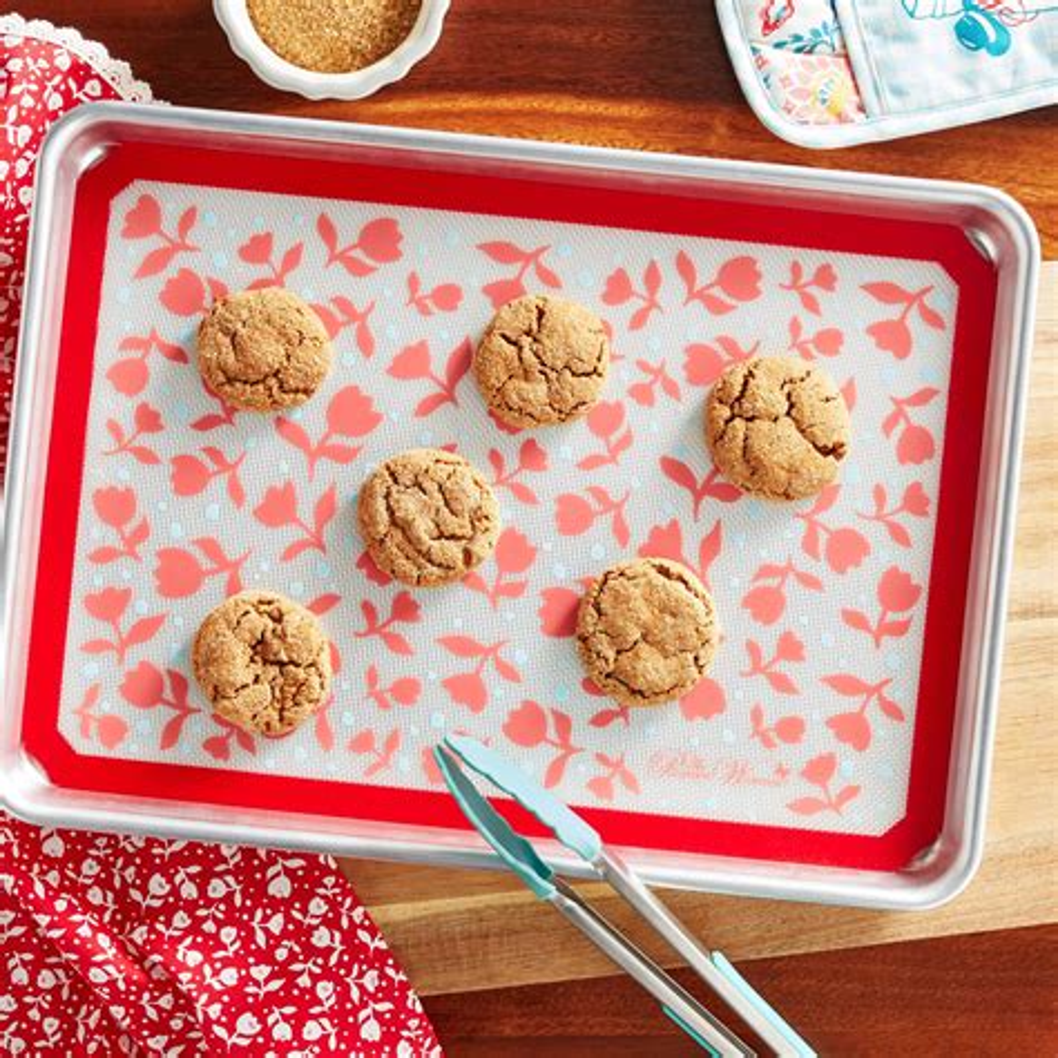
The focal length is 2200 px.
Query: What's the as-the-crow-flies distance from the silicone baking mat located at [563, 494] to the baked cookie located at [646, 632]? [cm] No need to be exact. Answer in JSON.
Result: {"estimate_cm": 8}
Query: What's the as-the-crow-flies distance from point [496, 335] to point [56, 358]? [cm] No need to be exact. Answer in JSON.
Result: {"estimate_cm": 20}
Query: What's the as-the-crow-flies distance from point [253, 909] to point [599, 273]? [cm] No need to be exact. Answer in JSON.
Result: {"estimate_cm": 34}
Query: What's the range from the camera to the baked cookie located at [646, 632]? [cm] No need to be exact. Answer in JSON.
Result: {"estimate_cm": 99}
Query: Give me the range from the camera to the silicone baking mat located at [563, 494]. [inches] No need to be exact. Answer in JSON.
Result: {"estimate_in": 40}
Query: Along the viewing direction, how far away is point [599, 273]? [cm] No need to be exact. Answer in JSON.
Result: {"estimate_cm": 101}
